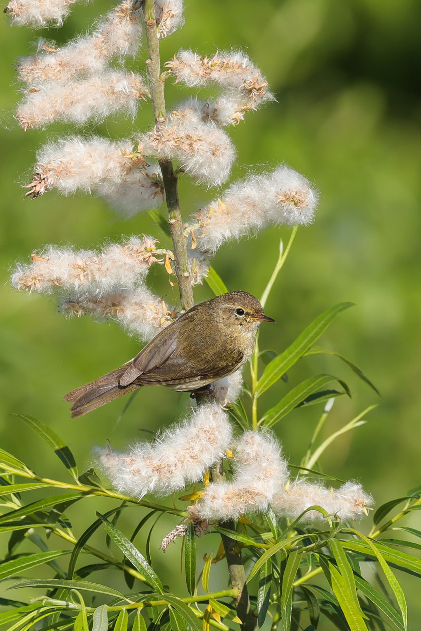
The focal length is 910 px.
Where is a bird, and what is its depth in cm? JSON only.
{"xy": [183, 353], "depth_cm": 48.8}
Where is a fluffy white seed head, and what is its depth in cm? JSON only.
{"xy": [88, 269], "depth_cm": 42.9}
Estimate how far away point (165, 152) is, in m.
0.399
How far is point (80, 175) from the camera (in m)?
0.411
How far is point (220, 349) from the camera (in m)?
0.493
